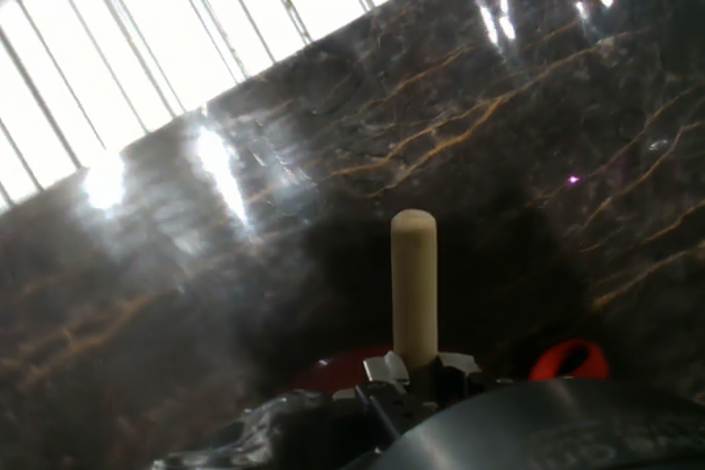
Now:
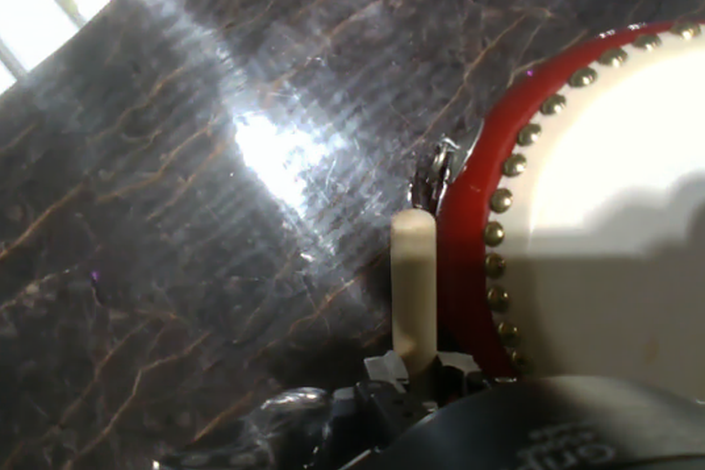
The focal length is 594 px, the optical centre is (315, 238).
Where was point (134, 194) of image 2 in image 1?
out of view
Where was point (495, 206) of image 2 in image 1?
out of view
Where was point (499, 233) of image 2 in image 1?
out of view
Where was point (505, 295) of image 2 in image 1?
out of view
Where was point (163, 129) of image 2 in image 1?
[29, 326]
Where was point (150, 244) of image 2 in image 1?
[0, 424]
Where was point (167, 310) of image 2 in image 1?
out of view
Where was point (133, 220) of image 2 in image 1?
out of view
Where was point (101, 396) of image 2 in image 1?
out of view
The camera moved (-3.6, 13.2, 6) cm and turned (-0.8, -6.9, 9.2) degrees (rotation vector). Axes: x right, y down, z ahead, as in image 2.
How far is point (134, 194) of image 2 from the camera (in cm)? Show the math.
In image 1: out of view, so can't triangulate
Depth by eye ≈ 32.6 cm
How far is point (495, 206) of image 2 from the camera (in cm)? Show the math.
In image 1: out of view, so can't triangulate
Depth by eye ≈ 21.8 cm
